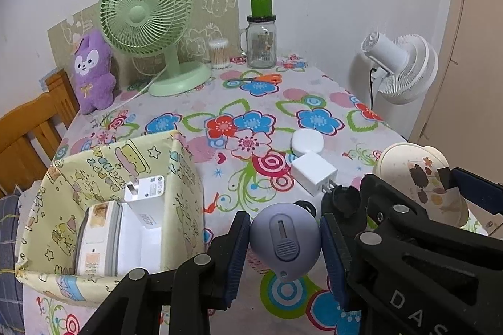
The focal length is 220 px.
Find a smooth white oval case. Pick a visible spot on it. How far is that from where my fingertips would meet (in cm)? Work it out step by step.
Where the fingertips would meet: at (281, 218), depth ~ 13.1 cm
Smooth white oval case: at (307, 142), depth ~ 31.4 cm
Ahead = object depth - fingertip depth = 31.4 - 13.1 = 18.3 cm
Right of the fingertips ~ 3.5 cm
Down from the fingertips ~ -6.1 cm
Total distance = sqrt(ahead**2 + right**2 + down**2) = sqrt(18.3**2 + 3.5**2 + (-6.1)**2) = 19.6 cm
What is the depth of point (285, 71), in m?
0.53
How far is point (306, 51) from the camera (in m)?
0.71
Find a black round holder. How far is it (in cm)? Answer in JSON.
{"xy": [344, 197], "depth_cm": 25.7}
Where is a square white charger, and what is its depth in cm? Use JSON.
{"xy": [314, 172], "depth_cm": 26.3}
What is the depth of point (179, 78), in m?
0.47
